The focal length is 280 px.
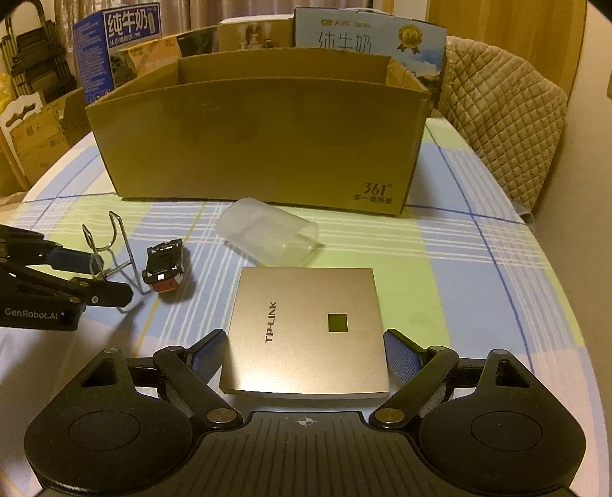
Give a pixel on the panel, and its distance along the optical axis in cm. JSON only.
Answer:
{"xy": [306, 329], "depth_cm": 13.9}

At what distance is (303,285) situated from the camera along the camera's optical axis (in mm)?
157

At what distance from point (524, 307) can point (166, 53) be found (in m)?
0.610

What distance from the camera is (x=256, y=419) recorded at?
0.056 m

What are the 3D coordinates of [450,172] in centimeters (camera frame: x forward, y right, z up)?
(33.8, 19.7, 12.5)

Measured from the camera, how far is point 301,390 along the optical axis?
11.8 cm

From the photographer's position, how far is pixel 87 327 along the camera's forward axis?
179 mm

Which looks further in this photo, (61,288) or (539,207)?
(539,207)

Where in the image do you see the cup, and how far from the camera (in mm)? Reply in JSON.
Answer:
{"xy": [268, 237], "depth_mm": 219}

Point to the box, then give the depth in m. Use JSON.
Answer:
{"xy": [260, 142], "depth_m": 0.226}

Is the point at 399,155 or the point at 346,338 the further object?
the point at 399,155

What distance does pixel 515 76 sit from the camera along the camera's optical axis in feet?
1.394

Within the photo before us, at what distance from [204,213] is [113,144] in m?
0.134

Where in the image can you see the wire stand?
(111,245)

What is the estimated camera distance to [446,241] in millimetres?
252

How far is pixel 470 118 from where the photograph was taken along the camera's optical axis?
20.28 inches

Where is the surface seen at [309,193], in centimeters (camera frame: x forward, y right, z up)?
(26.4, 0.4, 6.7)

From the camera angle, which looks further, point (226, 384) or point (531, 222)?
point (531, 222)

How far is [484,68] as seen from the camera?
439mm

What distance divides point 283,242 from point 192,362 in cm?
13.5

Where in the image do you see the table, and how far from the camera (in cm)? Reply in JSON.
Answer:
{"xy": [478, 268], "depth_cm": 22.9}

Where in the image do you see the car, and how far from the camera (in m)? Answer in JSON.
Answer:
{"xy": [165, 266], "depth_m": 0.198}

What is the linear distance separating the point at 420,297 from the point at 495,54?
25.35 inches
